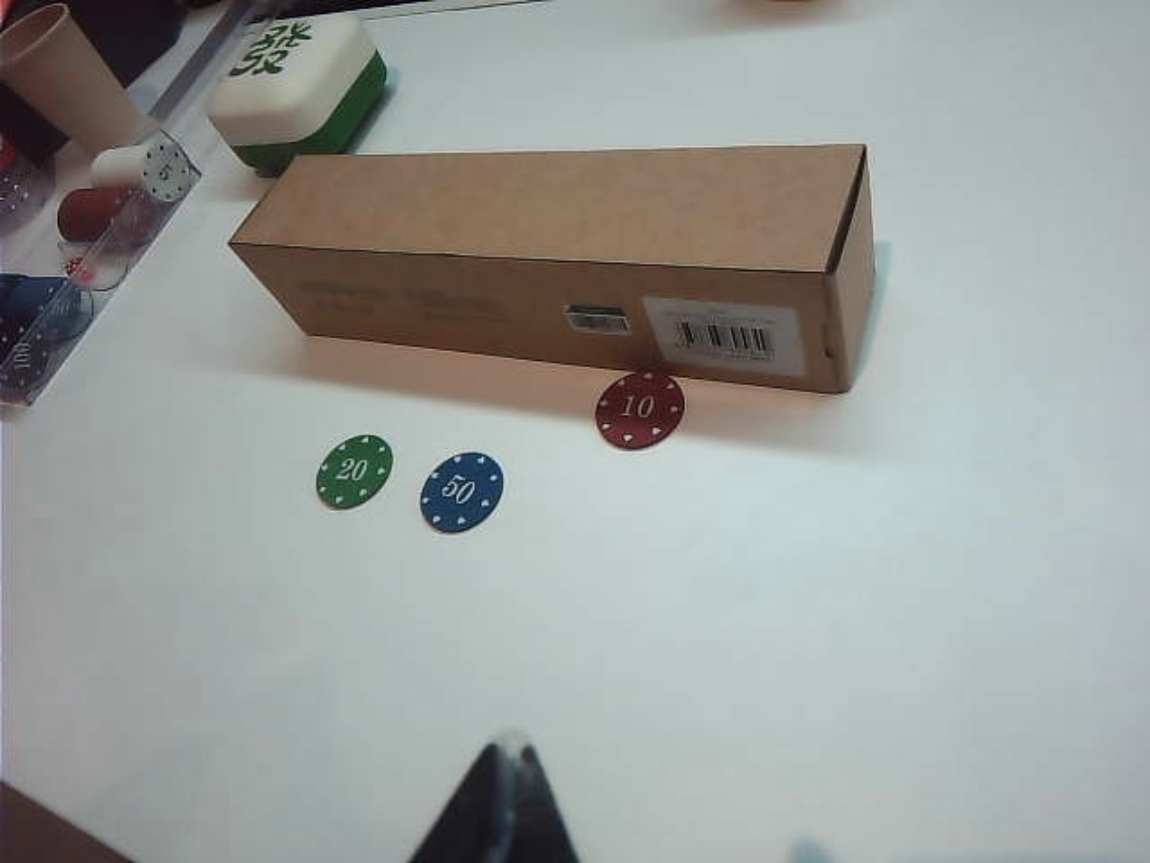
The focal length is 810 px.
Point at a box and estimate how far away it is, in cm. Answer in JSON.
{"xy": [708, 261], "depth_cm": 29.2}
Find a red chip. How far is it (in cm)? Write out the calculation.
Position in the image: (640, 405)
Edge pixels: (600, 429), (679, 390)
Size in pixels = sqrt((679 - 600)^2 + (429 - 390)^2) = 88 px
True size: about 3.7 cm
Depth = focal length * true size / size in pixels = 810 * 3.7 / 88 = 34.1 cm
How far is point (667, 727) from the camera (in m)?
0.273
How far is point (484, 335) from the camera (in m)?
0.382
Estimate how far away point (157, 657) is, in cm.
35.8
